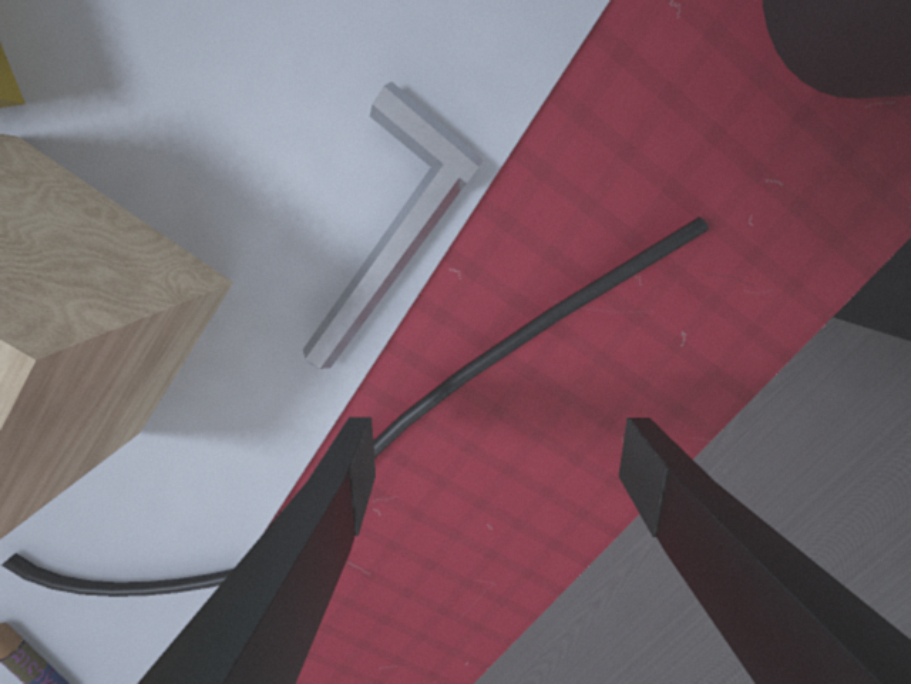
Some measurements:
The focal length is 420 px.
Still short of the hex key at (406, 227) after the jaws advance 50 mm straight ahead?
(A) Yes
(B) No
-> (B)
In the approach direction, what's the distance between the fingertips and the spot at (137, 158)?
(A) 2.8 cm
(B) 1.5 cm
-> (A)
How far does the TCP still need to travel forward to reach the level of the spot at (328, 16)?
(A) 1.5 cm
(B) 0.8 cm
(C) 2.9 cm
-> (C)
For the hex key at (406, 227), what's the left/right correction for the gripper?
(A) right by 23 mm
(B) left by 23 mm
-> (B)
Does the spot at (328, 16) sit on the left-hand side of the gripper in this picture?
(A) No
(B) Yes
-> (B)
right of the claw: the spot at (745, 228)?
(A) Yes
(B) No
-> (A)
